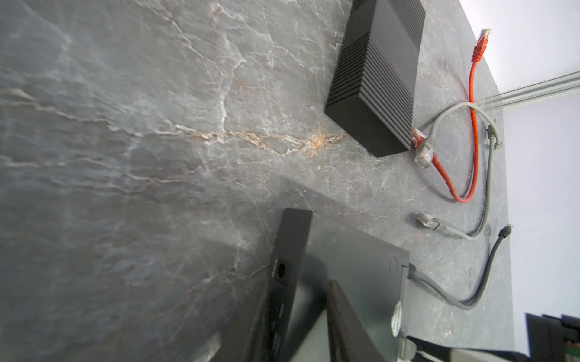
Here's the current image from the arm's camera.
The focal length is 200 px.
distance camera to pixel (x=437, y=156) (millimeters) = 261
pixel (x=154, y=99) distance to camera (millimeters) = 83
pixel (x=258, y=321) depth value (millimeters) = 70
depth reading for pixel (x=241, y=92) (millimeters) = 105
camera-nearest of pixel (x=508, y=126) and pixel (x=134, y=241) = pixel (x=134, y=241)
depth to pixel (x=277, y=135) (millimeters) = 117
